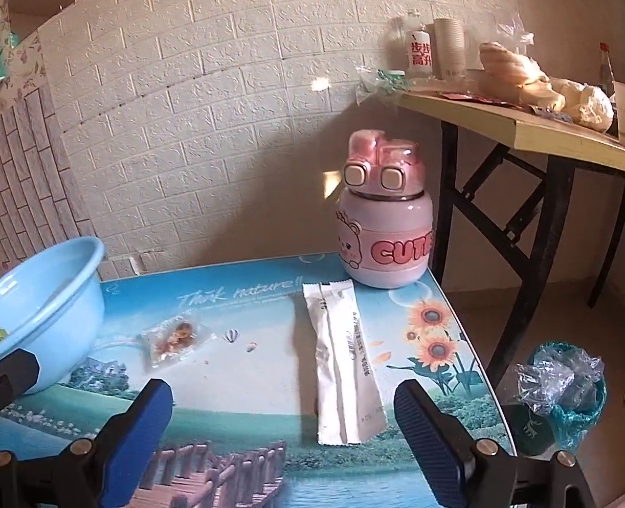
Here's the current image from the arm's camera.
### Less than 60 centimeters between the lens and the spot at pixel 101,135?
No.

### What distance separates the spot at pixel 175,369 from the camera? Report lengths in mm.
257 millimeters.

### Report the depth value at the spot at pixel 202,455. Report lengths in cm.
18.1 centimeters.

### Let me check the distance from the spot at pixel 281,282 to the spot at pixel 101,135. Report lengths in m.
0.764 meters.

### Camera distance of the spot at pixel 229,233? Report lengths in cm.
89.6 centimeters.

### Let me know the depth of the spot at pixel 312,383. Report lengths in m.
0.237 meters.

